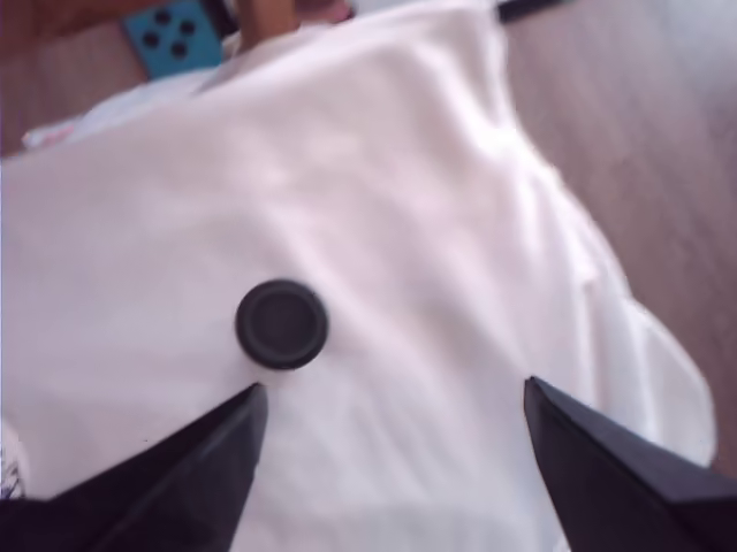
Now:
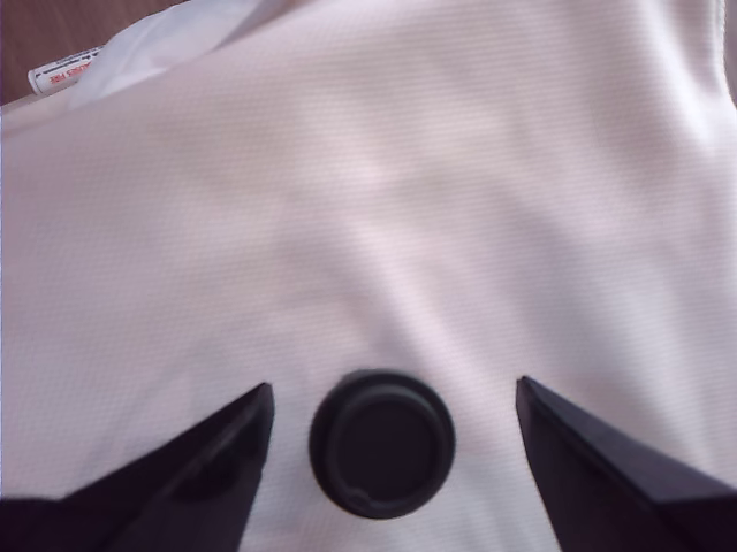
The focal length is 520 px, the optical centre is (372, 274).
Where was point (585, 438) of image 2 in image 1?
on the gripper
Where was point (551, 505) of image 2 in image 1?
on the gripper
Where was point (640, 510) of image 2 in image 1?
on the gripper
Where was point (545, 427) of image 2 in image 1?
on the gripper
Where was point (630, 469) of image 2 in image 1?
on the gripper
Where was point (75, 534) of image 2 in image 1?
on the gripper
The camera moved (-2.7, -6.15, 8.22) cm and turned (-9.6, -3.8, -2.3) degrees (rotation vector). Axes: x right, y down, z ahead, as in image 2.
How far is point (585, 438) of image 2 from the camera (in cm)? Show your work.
Same point in image 1: it moves with the camera, so can't triangulate
Depth by eye: about 9.6 cm
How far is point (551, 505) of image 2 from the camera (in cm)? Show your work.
Same point in image 1: it moves with the camera, so can't triangulate
Depth by eye: about 11.0 cm
